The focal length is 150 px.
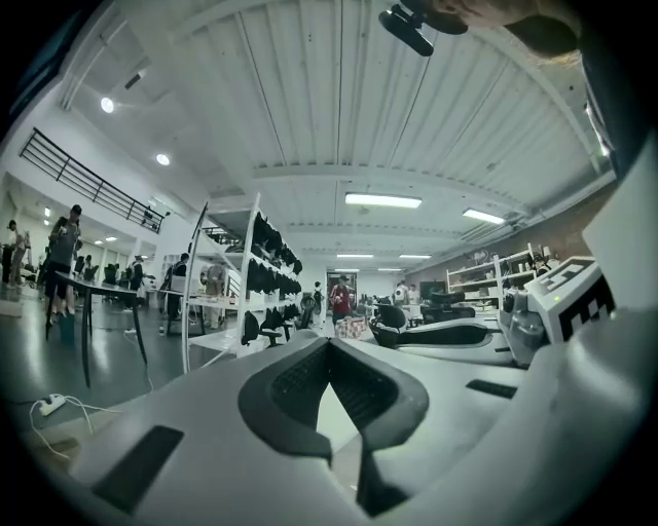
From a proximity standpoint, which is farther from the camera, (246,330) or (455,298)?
(455,298)

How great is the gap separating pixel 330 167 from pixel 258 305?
1.994m

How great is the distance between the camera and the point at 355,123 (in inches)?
55.09

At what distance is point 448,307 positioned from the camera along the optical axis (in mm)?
1308

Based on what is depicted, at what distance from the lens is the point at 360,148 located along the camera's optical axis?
1741 mm

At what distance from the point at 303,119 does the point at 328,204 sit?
1818mm

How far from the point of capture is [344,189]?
2.595m

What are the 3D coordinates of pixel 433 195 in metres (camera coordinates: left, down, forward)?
(-2.004, -1.282, 2.516)

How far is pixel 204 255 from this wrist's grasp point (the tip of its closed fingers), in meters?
1.625

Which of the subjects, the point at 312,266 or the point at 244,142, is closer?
the point at 244,142

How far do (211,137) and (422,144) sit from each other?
8.278 feet

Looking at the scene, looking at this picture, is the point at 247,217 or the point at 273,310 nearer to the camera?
the point at 247,217

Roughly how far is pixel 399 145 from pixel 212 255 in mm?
2477

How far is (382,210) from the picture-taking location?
125.91 inches

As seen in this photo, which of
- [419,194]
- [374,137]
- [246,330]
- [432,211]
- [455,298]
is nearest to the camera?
[246,330]

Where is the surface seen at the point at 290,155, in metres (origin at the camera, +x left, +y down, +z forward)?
(0.526, -1.479, 1.870)

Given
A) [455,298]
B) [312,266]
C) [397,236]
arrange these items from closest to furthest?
[455,298] < [397,236] < [312,266]

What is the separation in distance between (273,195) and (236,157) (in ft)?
3.633

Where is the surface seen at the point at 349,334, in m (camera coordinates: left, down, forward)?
(-0.383, 1.353, 2.747)

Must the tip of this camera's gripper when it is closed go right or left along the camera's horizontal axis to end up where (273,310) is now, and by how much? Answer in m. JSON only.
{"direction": "left", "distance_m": 0.631}

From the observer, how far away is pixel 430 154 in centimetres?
167.2

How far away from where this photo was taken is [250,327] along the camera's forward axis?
1062 mm

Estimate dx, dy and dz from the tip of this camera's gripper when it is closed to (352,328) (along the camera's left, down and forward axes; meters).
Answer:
(-0.433, 1.184, 2.658)

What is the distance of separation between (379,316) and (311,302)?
2.994 feet

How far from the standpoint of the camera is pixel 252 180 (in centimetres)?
205.6

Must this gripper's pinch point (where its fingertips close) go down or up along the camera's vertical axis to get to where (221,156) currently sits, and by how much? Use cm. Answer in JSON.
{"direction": "up", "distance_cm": 134.8}

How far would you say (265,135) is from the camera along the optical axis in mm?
1508
